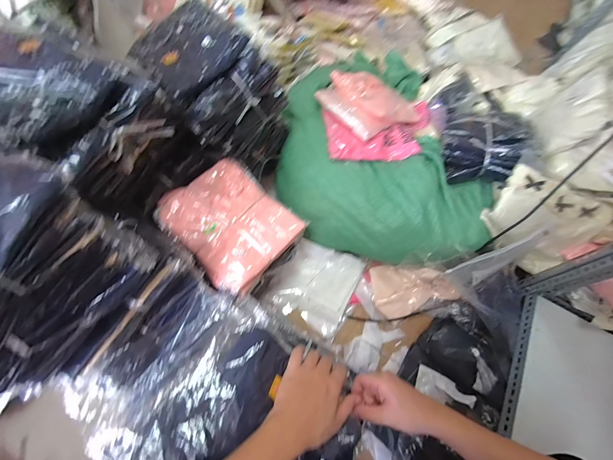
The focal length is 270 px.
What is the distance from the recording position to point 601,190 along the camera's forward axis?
68.2 centimetres

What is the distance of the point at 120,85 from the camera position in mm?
458

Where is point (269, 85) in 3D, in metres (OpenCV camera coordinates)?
(-0.084, -0.325, 0.611)

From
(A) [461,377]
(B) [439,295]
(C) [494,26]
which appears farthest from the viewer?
(C) [494,26]

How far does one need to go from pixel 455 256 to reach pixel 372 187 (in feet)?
0.880

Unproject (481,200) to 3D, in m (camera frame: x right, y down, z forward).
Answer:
(0.486, -0.083, 0.755)

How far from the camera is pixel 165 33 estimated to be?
591mm

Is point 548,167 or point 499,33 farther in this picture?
point 499,33

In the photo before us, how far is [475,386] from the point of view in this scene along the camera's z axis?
66.6 cm

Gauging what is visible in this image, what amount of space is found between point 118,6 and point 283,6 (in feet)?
2.176

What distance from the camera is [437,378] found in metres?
0.654

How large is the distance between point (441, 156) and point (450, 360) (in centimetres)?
53.5

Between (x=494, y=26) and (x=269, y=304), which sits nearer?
(x=269, y=304)

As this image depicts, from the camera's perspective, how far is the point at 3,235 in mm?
257

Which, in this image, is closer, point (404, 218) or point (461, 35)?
point (404, 218)

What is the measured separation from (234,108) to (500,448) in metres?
0.716

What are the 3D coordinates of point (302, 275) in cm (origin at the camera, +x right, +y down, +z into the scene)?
(-1.2, 13.1, 77.6)

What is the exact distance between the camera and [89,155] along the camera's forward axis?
0.448 meters

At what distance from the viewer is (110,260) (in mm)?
362

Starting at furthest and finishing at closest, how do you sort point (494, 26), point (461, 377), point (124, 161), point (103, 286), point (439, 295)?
point (494, 26) > point (439, 295) > point (461, 377) > point (124, 161) > point (103, 286)

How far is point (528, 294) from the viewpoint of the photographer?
73.9cm

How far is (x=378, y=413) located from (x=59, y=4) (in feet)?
3.697

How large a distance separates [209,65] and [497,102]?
0.934m
